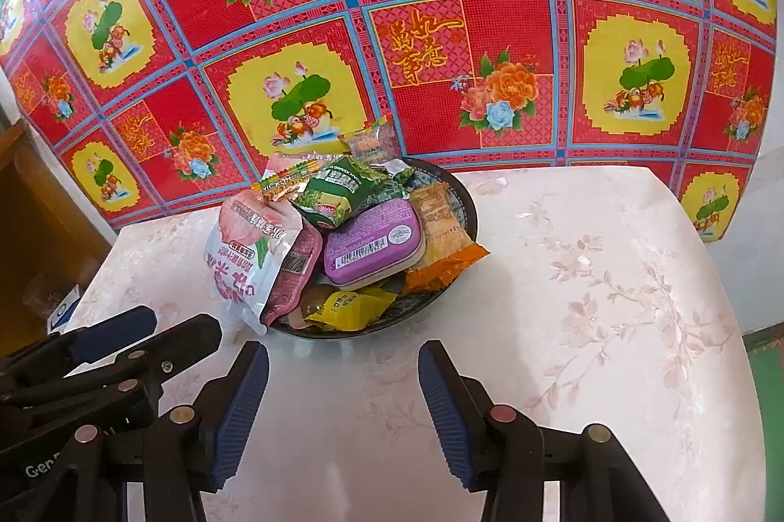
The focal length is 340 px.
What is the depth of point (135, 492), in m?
0.160
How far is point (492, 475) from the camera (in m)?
0.059
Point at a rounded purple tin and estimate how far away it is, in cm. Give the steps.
Position in the image: (373, 241)
Endpoints: (324, 272), (420, 222)
Size in pixels = sqrt((420 - 324)**2 + (272 - 222)**2) = 108 px
Actual size ~ 5.9 cm
Depth = focal length * actual size / size in pixels = 340 * 5.9 / 108 = 18.6 cm
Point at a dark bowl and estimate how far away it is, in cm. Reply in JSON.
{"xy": [461, 198], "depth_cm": 22.8}
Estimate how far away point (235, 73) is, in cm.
24.5
